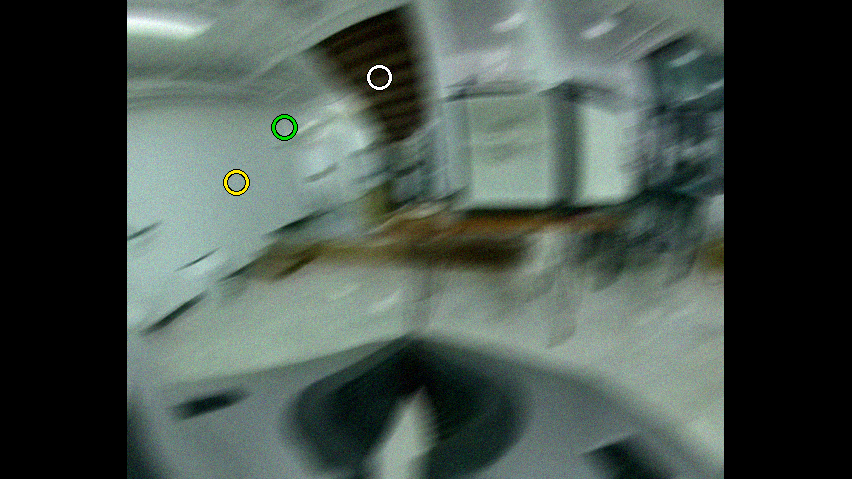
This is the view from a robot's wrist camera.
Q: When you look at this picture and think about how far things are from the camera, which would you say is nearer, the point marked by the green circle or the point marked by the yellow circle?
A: the point marked by the yellow circle
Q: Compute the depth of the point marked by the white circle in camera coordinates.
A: 3.15 m
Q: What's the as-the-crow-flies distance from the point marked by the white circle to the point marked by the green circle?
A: 2.62 m
